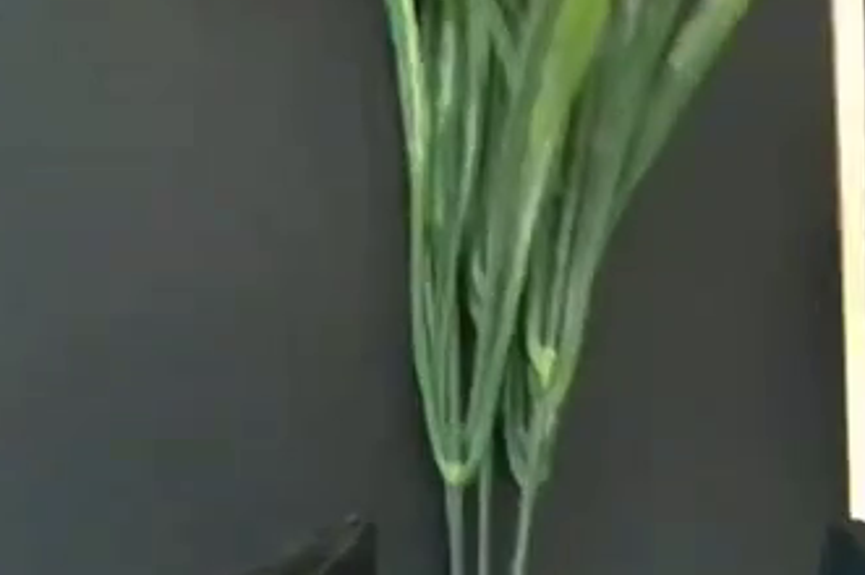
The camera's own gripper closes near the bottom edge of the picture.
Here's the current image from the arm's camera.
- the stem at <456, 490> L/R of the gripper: Left
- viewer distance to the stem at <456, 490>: 162 mm
